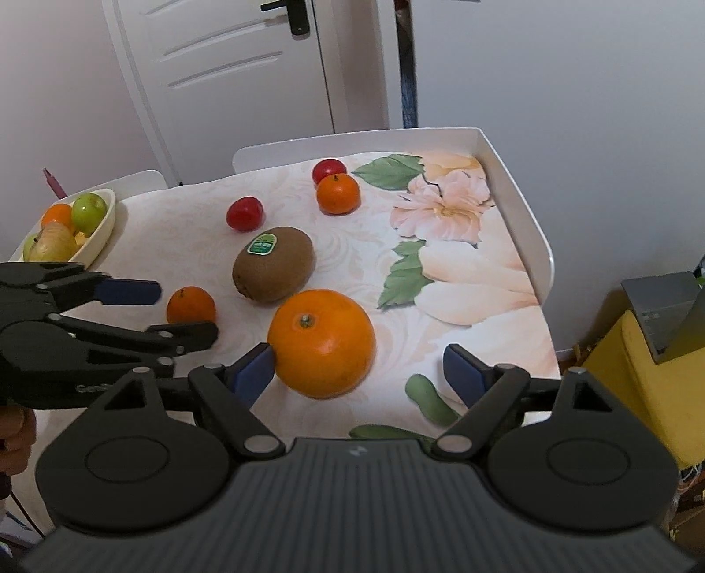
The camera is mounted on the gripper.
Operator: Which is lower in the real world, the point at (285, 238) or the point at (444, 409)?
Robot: The point at (444, 409)
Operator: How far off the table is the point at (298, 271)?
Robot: 1.8 centimeters
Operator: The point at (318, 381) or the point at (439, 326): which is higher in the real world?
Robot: The point at (318, 381)
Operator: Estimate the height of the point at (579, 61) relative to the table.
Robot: 11.3 centimeters
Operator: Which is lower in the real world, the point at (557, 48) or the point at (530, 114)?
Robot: The point at (530, 114)
